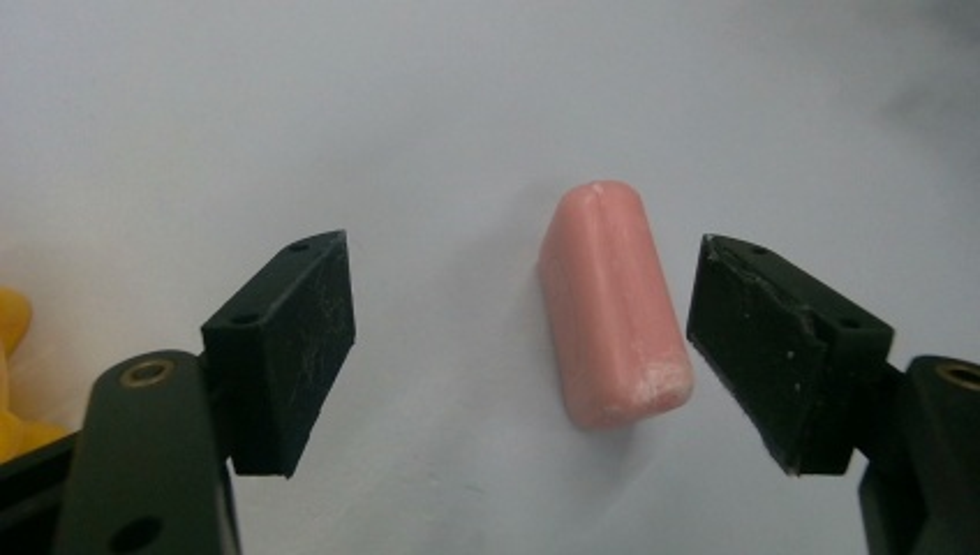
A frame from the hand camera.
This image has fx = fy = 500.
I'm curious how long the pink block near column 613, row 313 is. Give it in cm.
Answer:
about 7.6 centimetres
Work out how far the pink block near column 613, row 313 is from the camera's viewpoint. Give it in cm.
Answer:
about 15.0 centimetres
